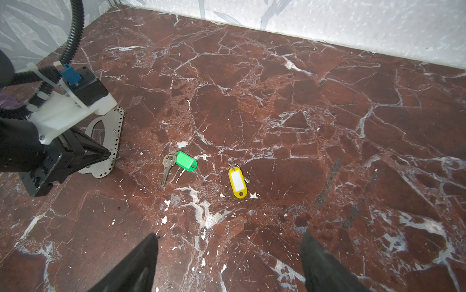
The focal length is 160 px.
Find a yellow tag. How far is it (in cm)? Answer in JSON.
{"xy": [237, 182], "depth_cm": 26.6}
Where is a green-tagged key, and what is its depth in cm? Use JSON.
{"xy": [167, 165], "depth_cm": 29.2}
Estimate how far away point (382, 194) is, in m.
0.241
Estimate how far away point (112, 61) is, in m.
0.449
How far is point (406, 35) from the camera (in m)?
0.357
